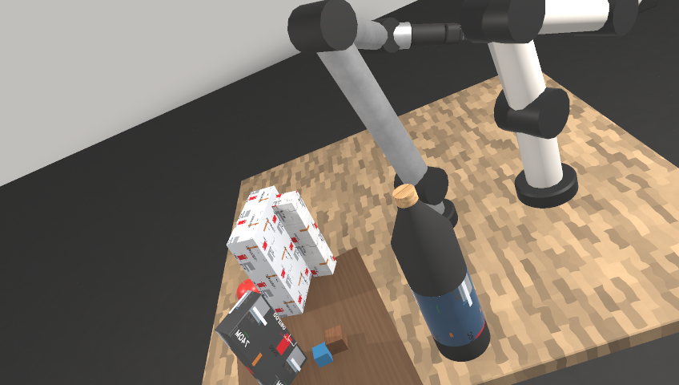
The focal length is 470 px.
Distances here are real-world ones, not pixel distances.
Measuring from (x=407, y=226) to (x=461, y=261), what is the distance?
0.102 m

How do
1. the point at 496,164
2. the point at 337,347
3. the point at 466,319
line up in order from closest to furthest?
1. the point at 466,319
2. the point at 337,347
3. the point at 496,164

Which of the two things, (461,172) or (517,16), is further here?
(461,172)

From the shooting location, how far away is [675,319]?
0.656 metres

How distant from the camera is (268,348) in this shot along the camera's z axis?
783 millimetres

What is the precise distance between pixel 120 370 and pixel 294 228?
1.569 m

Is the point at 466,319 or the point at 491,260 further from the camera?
the point at 491,260

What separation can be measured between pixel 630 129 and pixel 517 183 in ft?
4.486

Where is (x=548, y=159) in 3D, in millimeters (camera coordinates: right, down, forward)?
(391, -62, 880)

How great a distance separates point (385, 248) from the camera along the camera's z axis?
101.6 centimetres

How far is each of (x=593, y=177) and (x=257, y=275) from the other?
693 millimetres

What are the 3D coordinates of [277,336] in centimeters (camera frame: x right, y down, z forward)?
(-10.5, 24.4, 79.7)

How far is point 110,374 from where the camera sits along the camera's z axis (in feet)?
6.764

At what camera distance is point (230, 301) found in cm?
108.0

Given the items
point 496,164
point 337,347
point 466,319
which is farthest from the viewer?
point 496,164

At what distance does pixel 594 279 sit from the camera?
75.6 centimetres

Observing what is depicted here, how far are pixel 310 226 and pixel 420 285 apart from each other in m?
0.360

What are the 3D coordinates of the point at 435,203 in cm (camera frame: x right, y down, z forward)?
(19.2, 2.2, 93.4)

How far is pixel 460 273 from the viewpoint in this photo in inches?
25.51

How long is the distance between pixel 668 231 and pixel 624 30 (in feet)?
1.366

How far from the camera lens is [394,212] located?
3.624 feet

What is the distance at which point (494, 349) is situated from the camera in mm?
728
